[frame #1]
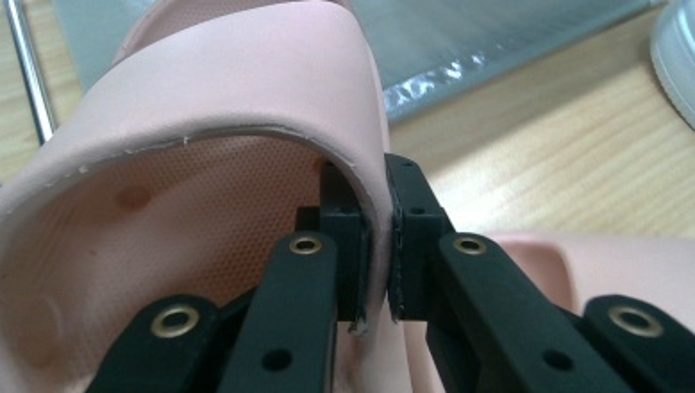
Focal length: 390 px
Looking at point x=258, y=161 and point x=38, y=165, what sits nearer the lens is point x=38, y=165.
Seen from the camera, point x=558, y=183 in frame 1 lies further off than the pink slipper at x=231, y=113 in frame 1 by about 5.8 inches.
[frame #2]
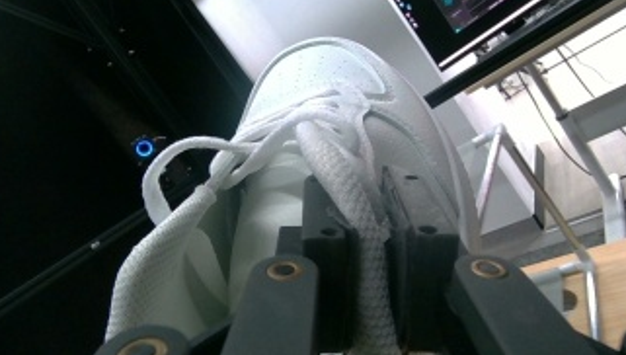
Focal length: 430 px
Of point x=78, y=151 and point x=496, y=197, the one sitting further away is point x=496, y=197.
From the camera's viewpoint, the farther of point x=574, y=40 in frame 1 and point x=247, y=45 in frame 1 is point x=574, y=40 in frame 1.
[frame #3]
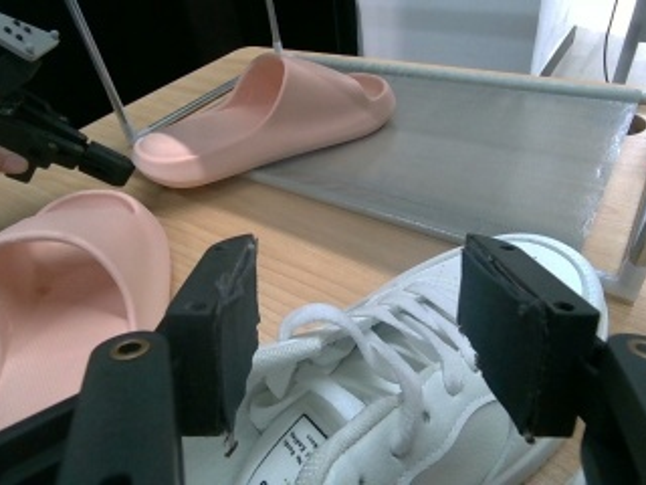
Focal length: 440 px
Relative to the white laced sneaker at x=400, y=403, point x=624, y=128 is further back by 10.0 inches.
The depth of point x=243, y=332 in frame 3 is 3.4 inches.
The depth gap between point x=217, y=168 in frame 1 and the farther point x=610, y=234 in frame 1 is 2.5 inches.
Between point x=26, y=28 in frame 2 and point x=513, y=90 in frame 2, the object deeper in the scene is point x=513, y=90 in frame 2.
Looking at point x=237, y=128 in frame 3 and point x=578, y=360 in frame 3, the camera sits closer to point x=578, y=360 in frame 3.
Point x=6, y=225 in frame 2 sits 47.9 inches from the camera.
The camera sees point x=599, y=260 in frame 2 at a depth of 17.8 inches.
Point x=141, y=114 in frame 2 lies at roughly 64.6 inches from the camera.
